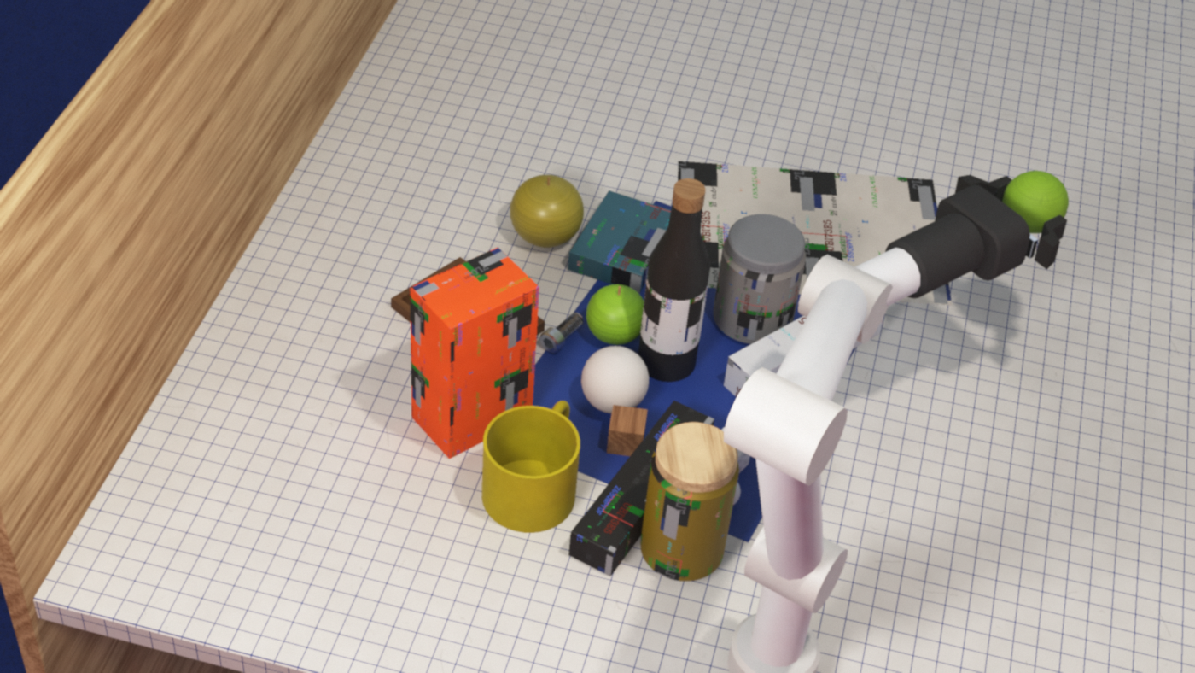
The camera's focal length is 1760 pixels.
The distance of the surface at (1121, 364) from the jar seen at (689, 501) is about 58 centimetres.
The cube seen at (626, 430) has a depth from the camera of 169 centimetres.
Of the jar seen at (689, 501) and the surface at (609, 237), nearest the camera position is the jar seen at (689, 501).
From where the picture was taken, the bottle seen at (676, 289) is about 170 centimetres away.
The picture puts the surface at (557, 221) at a depth of 187 centimetres.
The estimated depth of the bolt seen at (560, 333) from the camera is 180 centimetres.
The distance from the camera to the surface at (176, 275) is 171 centimetres.
